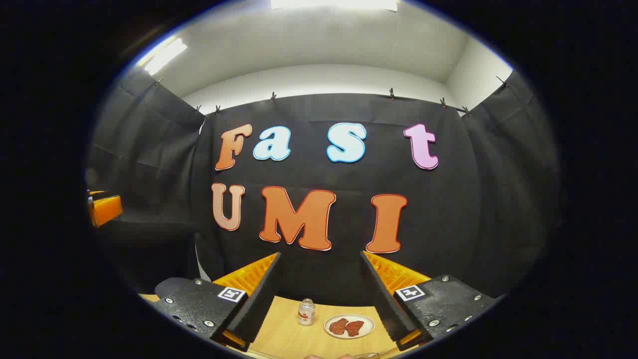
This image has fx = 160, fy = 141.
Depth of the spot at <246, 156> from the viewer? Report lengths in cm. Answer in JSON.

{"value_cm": 81.5}

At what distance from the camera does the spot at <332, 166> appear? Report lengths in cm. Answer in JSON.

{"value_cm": 72.8}

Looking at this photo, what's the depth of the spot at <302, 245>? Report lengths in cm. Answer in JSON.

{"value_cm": 68.2}

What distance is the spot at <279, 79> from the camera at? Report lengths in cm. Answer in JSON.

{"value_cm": 122.2}

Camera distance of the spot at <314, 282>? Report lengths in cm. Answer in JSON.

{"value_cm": 63.6}

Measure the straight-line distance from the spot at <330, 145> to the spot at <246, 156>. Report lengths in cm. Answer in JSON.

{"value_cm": 46.6}

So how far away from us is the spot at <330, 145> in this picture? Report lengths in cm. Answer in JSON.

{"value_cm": 75.4}

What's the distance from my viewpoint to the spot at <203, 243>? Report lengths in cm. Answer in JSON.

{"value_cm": 77.8}

